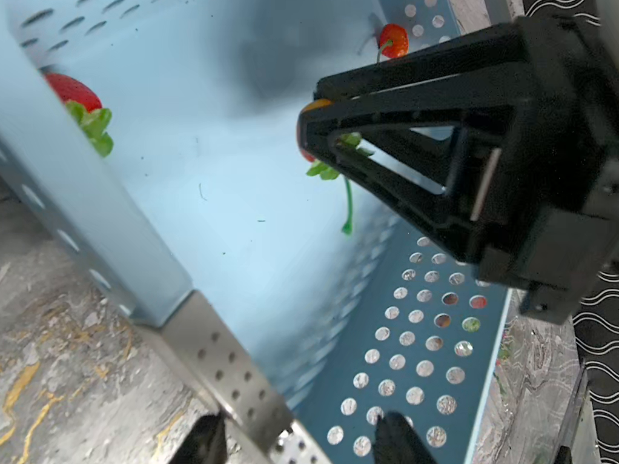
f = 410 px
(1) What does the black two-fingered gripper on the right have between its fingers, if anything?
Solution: A strawberry with green leaves
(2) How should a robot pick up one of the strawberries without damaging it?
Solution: Grip it gently around the sides so that it doesn't get squashed or bruised.
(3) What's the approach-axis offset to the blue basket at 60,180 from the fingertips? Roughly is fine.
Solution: I'd say 1 centimetre.
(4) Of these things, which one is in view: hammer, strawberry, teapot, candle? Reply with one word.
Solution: Strawberry
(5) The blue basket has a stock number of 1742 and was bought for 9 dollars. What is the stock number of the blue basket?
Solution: The blue basket's stock number is 1742.
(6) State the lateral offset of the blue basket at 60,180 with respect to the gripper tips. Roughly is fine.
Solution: My estimate is 5 centimetres left.
